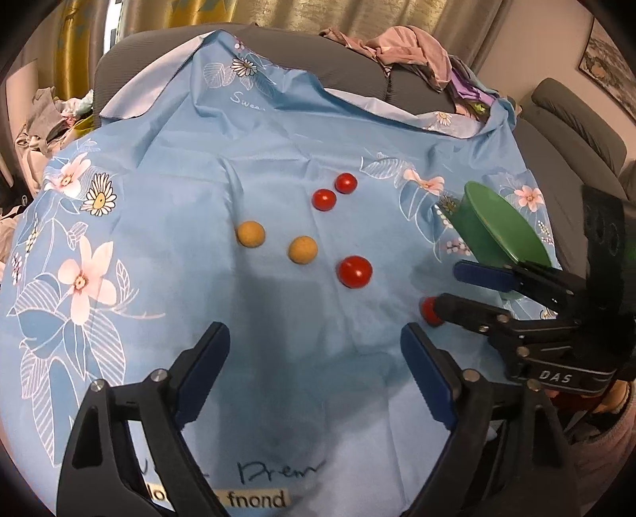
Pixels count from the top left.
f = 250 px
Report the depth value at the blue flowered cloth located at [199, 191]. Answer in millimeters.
216 millimeters.
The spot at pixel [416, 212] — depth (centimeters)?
33.4 centimeters.
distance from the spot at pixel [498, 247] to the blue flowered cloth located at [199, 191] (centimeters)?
33.8 centimeters.
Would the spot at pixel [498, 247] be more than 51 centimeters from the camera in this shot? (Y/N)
N.
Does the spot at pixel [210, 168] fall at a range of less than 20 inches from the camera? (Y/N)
Y.
